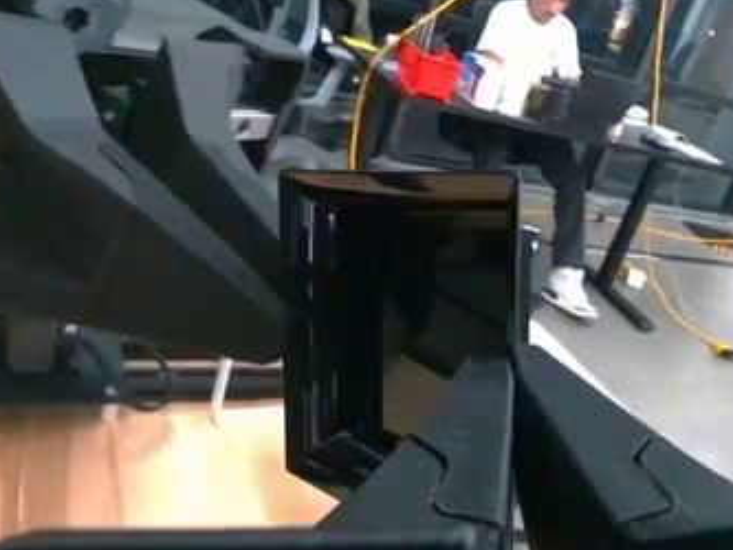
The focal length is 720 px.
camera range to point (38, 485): 0.484m
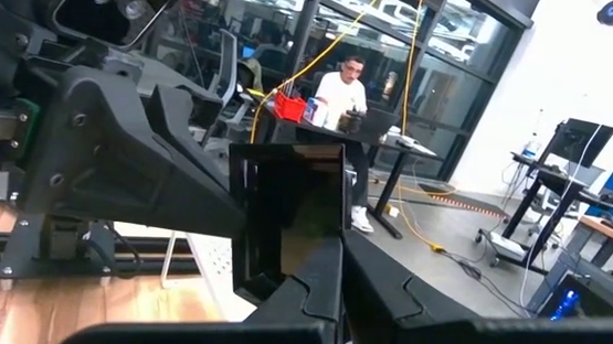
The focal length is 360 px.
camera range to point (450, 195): 4.821m
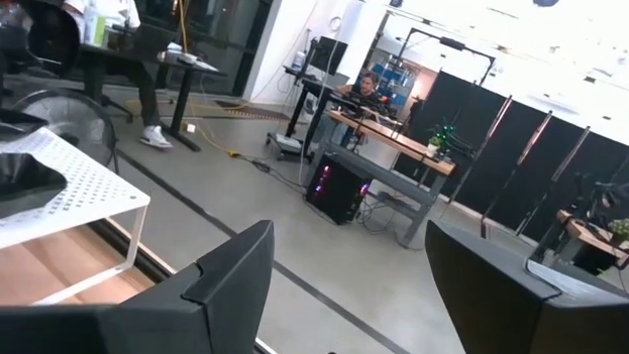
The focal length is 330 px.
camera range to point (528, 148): 4.360m
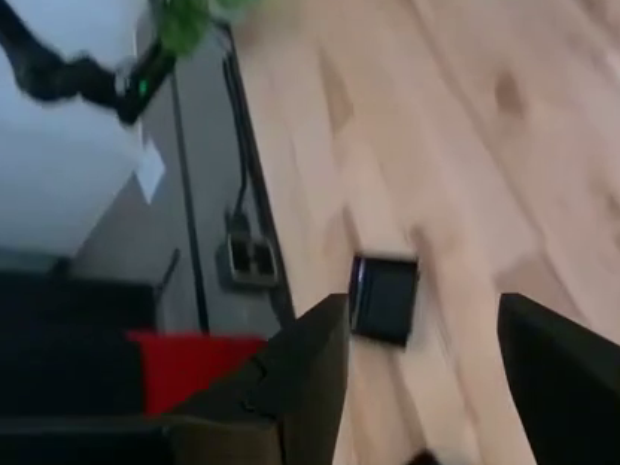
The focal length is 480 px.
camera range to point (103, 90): 0.807m
